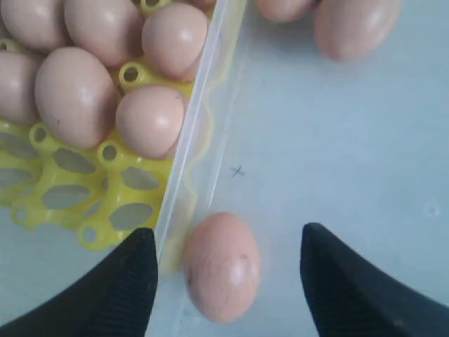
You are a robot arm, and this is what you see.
Approach-axis distance from fingertips to the egg, please. Use mm. Answer: 45
how far to the box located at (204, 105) from the fingertips
Use mm. Answer: 96
which way to nudge the arm for the tray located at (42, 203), left or right Answer: left
How much more forward travel do the fingers need to be level with the tray (mm)? Answer: 88
Across and up/down, how far is the egg from where the TCP is pointing (mm)? Answer: 1 to the left, then 42 down
